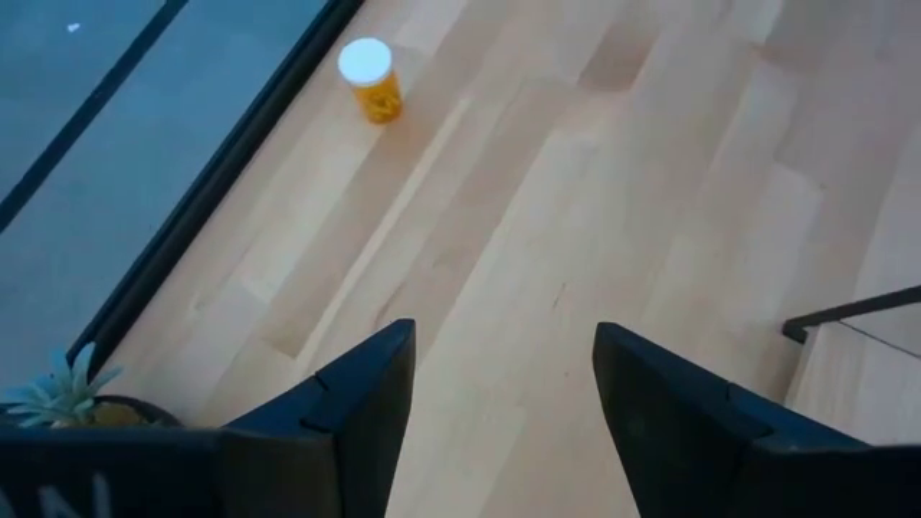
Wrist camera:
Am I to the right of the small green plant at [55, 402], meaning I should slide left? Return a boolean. true
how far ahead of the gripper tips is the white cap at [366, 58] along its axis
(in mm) around 330 mm
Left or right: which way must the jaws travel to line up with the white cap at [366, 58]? left
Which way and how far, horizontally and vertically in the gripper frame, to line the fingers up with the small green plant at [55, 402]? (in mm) 282 mm to the left, 136 mm down
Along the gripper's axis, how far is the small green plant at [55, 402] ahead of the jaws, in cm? around 15.8 cm
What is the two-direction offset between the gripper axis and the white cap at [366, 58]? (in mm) 94 mm to the left, 84 mm up
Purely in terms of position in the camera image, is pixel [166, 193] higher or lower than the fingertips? higher
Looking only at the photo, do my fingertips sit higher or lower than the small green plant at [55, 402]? higher
